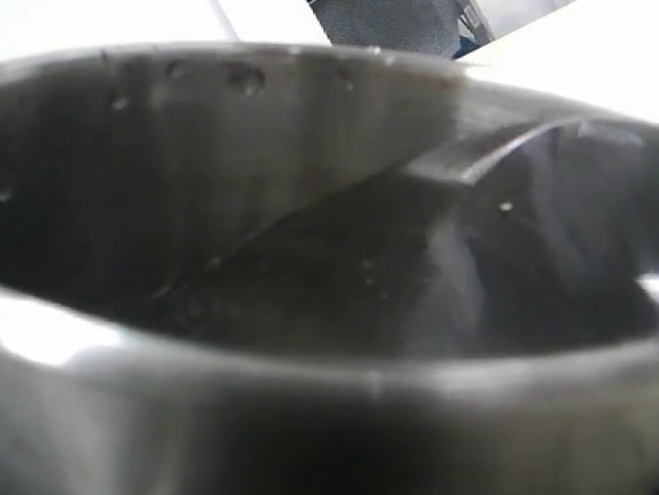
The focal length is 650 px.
**What is the true 3D distance from the spot at pixel (361, 1) to the spot at pixel (598, 1)?**
about 107.4 centimetres

**Looking at this photo, what's the depth of the spot at pixel (340, 4)?**
about 171.2 centimetres

**How much more remote from the camera is the spot at pixel (456, 11) than the spot at pixel (598, 1)?**
about 119.6 centimetres

**Is the distance from the camera to the spot at pixel (577, 37) smaller than the distance from the camera to the spot at pixel (309, 332)?**
no

**Compared with the spot at pixel (175, 35), is the spot at pixel (361, 1) farther from the camera?**
yes

**What's the spatial distance between the spot at pixel (309, 332) and the spot at pixel (340, 4)?**
about 169.0 centimetres

**How far apart are the spot at pixel (175, 35) and the spot at pixel (456, 11) in real space, point to point?**
about 150.6 centimetres

